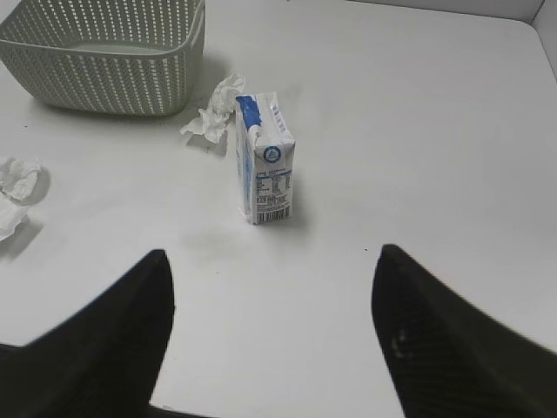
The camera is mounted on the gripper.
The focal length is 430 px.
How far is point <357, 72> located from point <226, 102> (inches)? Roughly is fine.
7
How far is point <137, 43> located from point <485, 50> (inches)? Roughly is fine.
18
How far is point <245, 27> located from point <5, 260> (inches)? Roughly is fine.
17
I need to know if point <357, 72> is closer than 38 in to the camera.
Yes.
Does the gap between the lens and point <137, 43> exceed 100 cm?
No.
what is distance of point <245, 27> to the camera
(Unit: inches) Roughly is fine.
24
